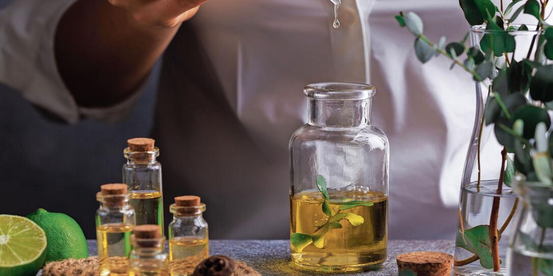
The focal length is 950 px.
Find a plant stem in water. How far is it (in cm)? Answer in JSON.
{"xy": [495, 216], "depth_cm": 66.4}
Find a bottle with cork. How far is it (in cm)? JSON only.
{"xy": [143, 181], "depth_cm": 70.0}
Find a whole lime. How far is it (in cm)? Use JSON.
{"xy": [61, 236], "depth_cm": 72.8}
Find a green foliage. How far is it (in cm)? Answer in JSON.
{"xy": [332, 218], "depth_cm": 71.1}
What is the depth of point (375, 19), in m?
0.94
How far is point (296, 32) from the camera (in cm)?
94.8
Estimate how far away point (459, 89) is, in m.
0.94
